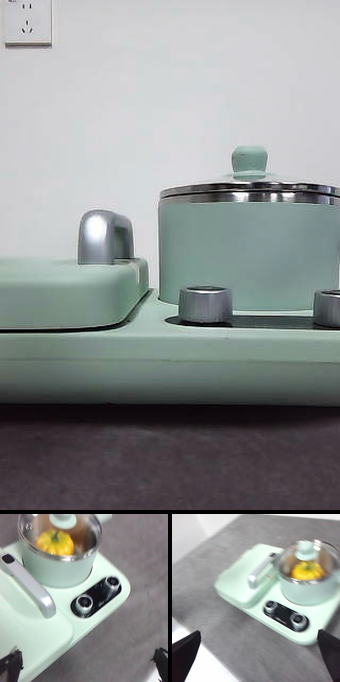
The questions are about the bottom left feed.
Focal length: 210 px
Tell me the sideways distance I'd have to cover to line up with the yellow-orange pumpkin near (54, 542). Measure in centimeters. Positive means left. 6.9
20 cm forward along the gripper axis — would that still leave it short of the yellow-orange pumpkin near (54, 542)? yep
